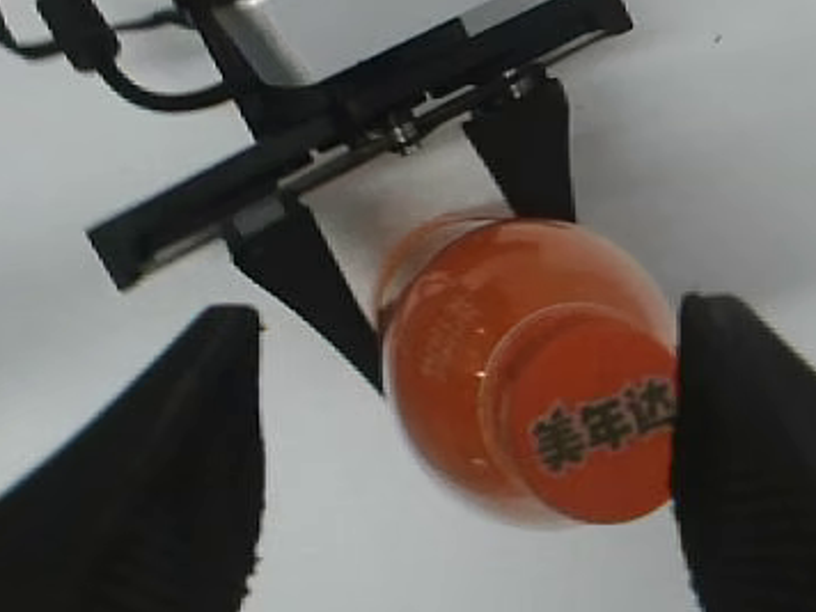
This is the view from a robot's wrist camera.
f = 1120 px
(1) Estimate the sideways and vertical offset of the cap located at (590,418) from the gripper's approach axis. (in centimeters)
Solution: The alignment correction needed for the cap located at (590,418) in the gripper's frame is 1.6 centimeters to the right and 2.6 centimeters down.
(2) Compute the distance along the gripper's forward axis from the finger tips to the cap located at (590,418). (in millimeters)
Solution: Around 28 millimeters to go.
